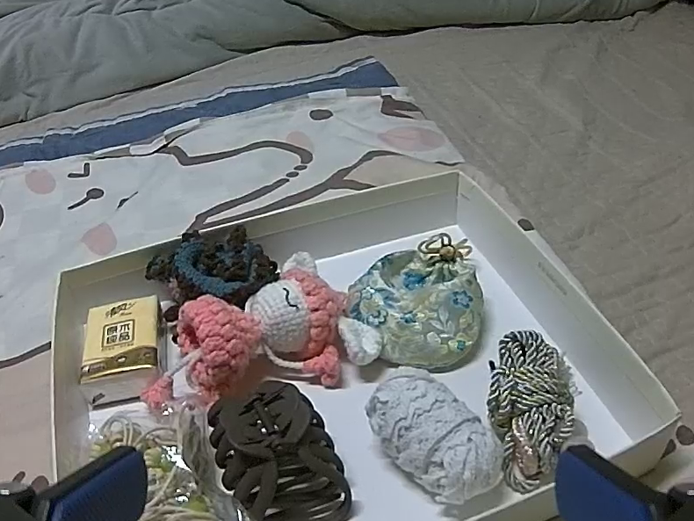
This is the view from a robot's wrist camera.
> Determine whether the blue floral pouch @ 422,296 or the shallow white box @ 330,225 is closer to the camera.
the blue floral pouch
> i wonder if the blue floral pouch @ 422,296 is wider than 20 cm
no
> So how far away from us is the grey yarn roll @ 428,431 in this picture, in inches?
12.7 in
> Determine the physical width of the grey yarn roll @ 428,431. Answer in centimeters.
4.7 cm
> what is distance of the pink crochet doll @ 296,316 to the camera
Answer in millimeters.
388 mm
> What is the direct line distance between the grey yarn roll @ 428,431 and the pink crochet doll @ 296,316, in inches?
4.4 in
